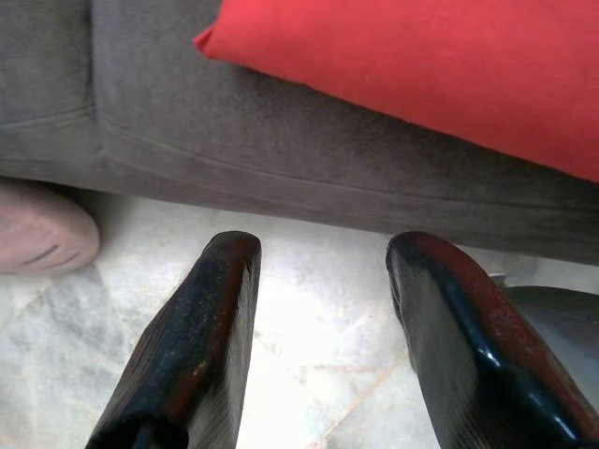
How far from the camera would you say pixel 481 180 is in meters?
0.234

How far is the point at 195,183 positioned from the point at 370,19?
201 mm

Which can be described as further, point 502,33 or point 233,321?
point 502,33

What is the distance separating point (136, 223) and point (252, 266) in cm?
72.8

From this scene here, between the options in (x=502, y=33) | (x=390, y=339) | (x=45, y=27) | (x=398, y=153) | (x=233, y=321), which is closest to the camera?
(x=233, y=321)

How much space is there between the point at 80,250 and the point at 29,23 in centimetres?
44.8

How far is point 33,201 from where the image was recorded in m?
0.556

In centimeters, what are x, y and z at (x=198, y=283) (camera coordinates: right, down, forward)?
(-1.8, 1.1, 6.7)

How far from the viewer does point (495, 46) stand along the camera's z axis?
14.2cm

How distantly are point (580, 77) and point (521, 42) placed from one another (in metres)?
0.025

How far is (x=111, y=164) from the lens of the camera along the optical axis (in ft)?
1.073

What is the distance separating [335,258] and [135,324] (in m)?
0.402

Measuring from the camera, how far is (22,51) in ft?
0.968

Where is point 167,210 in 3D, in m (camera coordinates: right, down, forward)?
(-0.262, -0.021, 0.728)

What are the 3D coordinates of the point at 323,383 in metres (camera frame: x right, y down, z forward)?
(0.034, 0.273, 0.637)

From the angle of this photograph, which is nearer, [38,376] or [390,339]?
[390,339]

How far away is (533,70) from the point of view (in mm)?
141

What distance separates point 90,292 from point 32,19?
1.907ft

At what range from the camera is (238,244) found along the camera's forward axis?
0.276 ft

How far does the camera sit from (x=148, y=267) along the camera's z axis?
2.370 feet

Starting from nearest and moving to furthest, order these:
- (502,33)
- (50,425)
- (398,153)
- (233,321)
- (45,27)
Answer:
(233,321), (502,33), (398,153), (45,27), (50,425)

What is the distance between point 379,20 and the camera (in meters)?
0.153

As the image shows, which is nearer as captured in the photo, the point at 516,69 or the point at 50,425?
the point at 516,69
